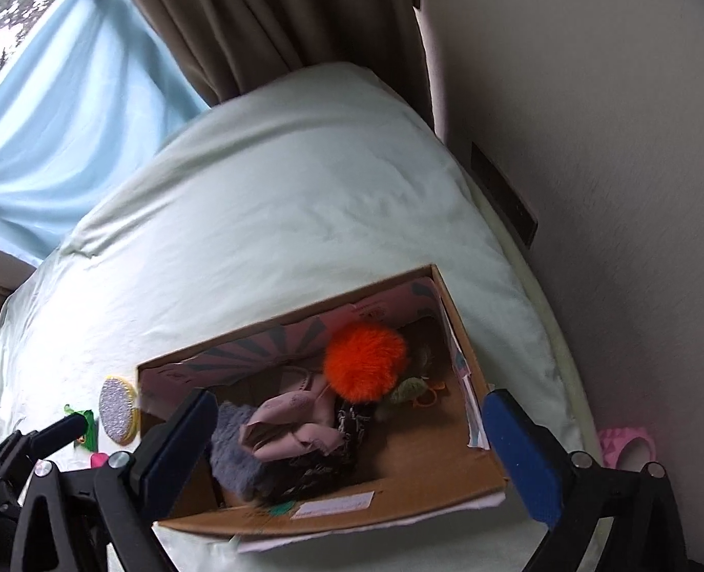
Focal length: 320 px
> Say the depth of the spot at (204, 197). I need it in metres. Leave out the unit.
0.449
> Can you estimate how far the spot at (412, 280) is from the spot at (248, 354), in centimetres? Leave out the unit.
15.2
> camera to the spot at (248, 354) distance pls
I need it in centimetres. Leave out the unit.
25.9
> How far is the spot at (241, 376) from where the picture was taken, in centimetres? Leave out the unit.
29.4
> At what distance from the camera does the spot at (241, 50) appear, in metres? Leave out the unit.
0.459
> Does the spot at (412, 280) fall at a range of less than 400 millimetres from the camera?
yep
